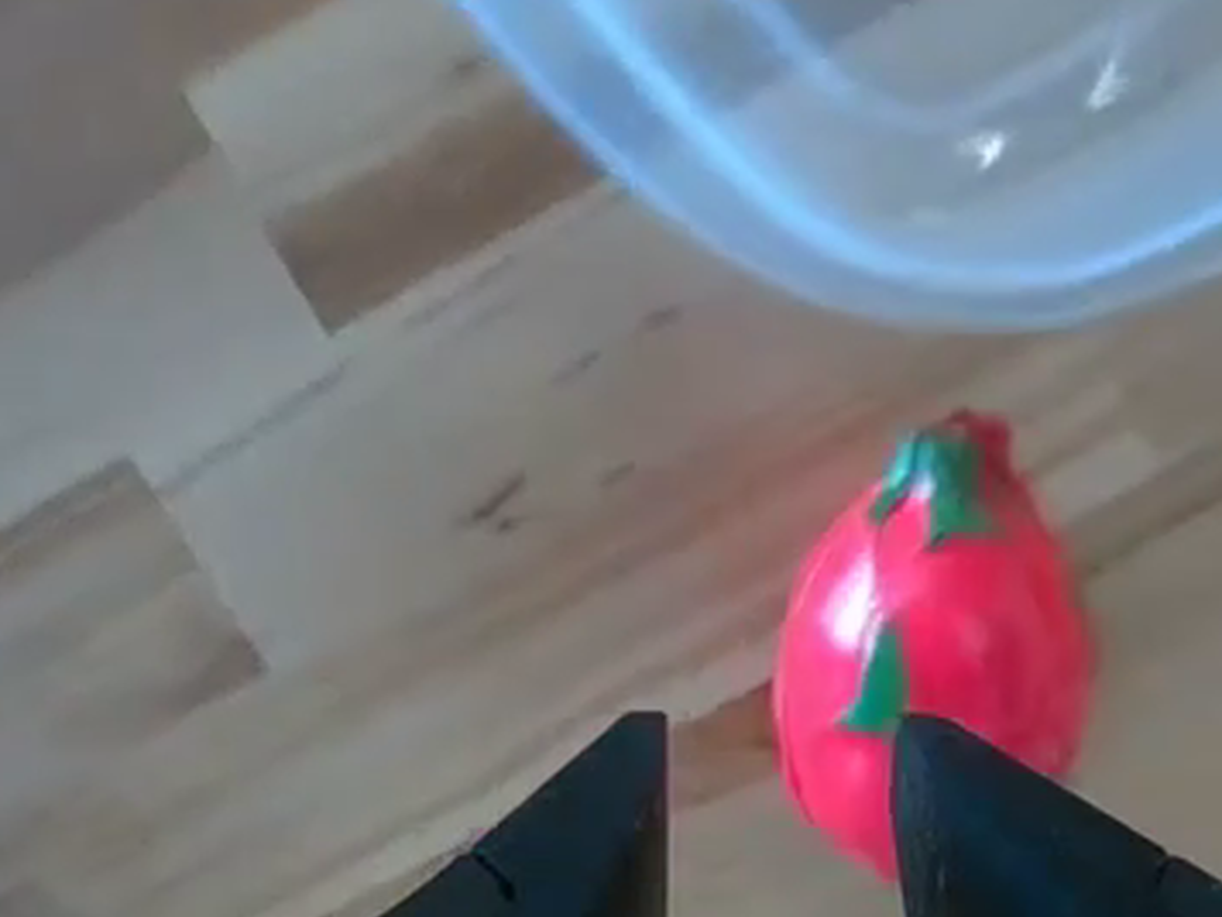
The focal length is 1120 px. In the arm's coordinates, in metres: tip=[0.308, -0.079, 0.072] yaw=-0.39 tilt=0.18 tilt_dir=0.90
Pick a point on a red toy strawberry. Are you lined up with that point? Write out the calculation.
Red toy strawberry: pixel (935, 664)
Spot straight below the gripper: (734, 594)
Gap right in the image ~ 0.023 m
Gap up in the image ~ -0.001 m
Image right, in the arm's axes = (cos(yaw), sin(yaw)) = (cos(-0.39), sin(-0.39)) = (0.925, -0.380)
Image up, in the arm's axes = (-sin(yaw), cos(yaw)) = (0.380, 0.925)
Move = gap right * image right + gap up * image up = 0.023 * (0.925, -0.380) + (-0.001) * (0.380, 0.925) = (0.021, -0.010) m
New position = tip + move = (0.308, -0.079) + (0.021, -0.010) = (0.329, -0.089) m
Length of the move = sqrt(0.021**2 + (-0.010)**2) = 0.023 m
Lined up (within 0.02 m)? 0.023 >= 0.02, so no
